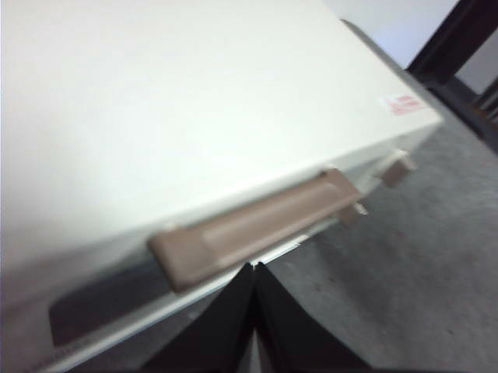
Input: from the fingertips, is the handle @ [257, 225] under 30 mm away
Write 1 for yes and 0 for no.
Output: 0
